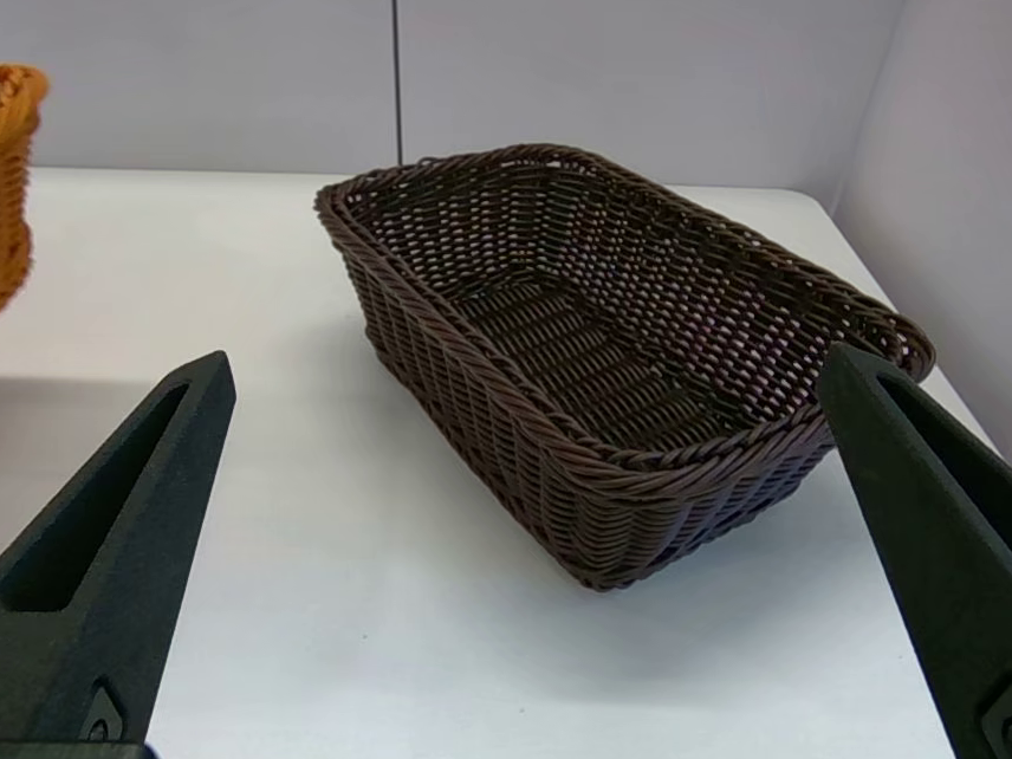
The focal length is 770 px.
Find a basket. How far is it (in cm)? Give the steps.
Position in the image: (602, 330)
Edge pixels: (447, 437), (706, 211)
Size in the image = sqrt((706 - 447)**2 + (437 - 211)**2) = 344 px
Actual size ~ 18.9 cm
Depth = focal length * actual size / size in the image = 770 * 18.9 / 344 = 42.3 cm
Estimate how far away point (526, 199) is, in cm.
49.8
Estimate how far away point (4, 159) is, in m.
0.301
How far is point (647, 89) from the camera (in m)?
0.604
